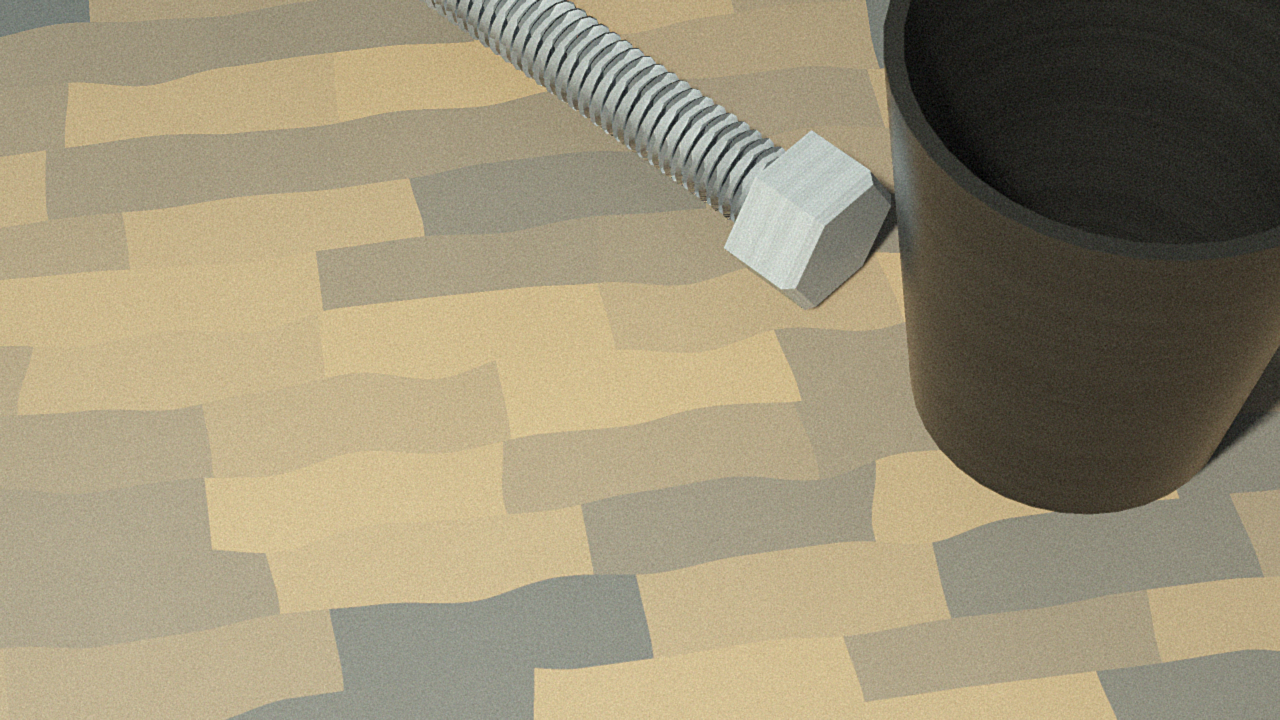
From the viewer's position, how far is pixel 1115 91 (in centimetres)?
45.8

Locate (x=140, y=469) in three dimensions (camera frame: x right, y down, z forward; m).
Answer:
(-0.083, 0.018, 0.460)

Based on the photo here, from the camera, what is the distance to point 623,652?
0.440 meters

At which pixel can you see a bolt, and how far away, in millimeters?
(754,184), 467 millimeters

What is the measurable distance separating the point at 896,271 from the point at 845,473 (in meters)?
0.044

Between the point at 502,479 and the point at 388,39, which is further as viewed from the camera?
the point at 388,39

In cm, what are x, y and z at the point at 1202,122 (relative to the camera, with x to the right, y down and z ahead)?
(9.2, -3.9, 45.5)

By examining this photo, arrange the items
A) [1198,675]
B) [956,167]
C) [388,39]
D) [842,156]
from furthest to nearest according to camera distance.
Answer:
[388,39] → [842,156] → [1198,675] → [956,167]

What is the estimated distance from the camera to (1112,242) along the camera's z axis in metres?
0.387

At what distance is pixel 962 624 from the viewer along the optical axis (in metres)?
0.444

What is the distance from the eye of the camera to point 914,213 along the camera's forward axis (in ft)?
1.365

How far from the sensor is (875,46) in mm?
520

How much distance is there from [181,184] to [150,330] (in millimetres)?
33

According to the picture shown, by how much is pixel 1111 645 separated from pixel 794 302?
0.083 metres

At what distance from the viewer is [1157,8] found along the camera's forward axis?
0.445 metres

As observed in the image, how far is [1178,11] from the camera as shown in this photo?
0.444 meters

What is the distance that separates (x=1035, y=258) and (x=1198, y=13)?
72mm
